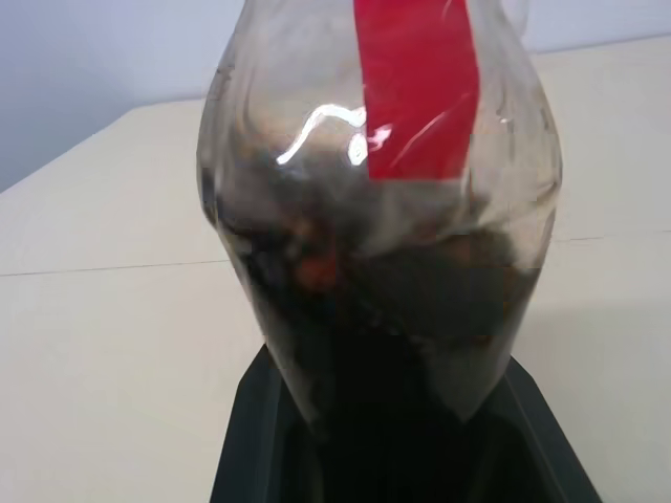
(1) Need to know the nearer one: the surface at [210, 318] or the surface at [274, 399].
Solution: The surface at [274, 399]
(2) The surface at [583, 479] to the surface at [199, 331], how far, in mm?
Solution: 159 mm
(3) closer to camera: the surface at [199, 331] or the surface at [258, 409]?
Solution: The surface at [258, 409]
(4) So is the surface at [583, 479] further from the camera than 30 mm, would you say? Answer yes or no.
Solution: Yes
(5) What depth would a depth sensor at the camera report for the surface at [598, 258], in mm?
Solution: 184 mm
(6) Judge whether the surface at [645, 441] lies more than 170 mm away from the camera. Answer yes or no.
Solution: No
